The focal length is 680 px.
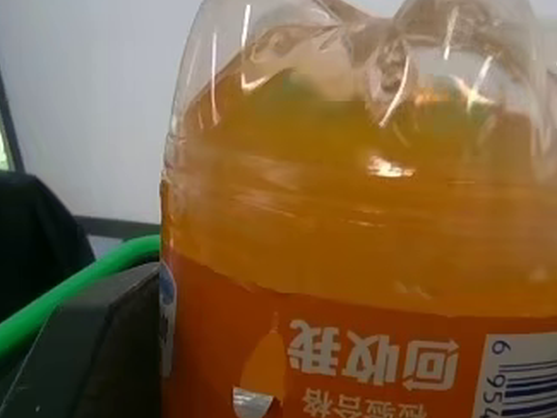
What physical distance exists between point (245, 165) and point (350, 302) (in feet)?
0.064

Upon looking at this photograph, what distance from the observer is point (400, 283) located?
6.9cm

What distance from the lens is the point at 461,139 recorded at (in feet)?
0.240

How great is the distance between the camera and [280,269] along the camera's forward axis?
0.234 ft

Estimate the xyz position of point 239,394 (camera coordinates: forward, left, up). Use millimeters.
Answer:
(74, 4, -21)

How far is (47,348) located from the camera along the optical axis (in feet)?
0.246

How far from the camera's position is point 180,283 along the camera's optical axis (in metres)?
0.079

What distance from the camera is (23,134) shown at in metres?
1.109

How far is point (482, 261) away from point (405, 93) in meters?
0.021

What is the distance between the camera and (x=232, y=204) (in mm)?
75

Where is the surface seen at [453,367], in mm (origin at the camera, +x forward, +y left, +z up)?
(69, -18, -17)

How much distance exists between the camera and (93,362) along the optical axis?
0.239 feet

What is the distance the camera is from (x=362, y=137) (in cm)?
7.4

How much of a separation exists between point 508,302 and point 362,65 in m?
0.032

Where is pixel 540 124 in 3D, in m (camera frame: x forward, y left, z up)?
(0.077, -0.030, 0.010)

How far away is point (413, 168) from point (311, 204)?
0.45 inches

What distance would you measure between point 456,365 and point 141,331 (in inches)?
1.55
